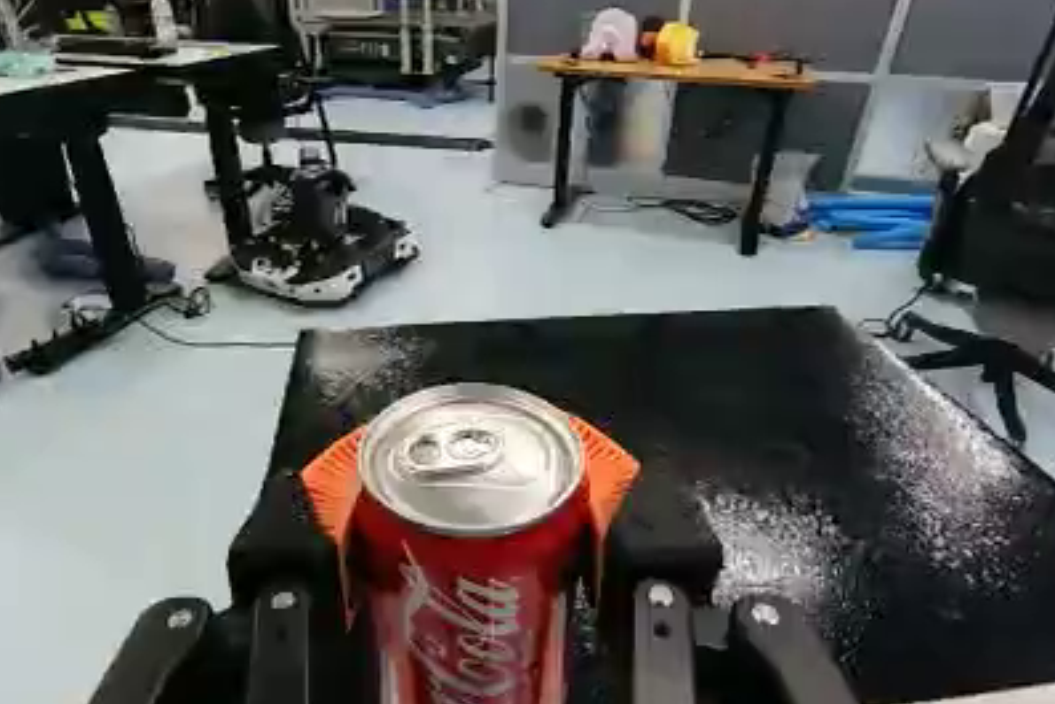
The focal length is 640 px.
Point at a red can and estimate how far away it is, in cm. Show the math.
Pixel: (469, 657)
Endpoints: (368, 587), (567, 587)
Size in pixels = 567 − 368 = 199 px
Real size ≈ 4.8 cm
Depth = focal length × real size / size in pixels = 640 × 4.8 / 199 = 15.4 cm
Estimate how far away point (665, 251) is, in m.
2.707
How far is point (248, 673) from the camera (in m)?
0.111
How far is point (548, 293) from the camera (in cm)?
236.2
